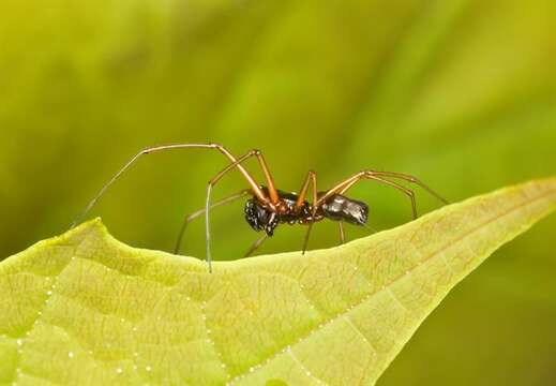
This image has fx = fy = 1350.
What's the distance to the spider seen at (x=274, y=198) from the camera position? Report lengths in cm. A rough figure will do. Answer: 6 centimeters
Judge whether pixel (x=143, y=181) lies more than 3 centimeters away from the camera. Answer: yes
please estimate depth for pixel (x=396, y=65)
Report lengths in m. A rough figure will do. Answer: 0.06 meters
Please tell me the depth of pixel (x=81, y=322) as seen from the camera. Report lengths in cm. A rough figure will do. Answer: 4 centimeters
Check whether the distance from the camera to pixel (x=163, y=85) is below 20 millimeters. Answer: no
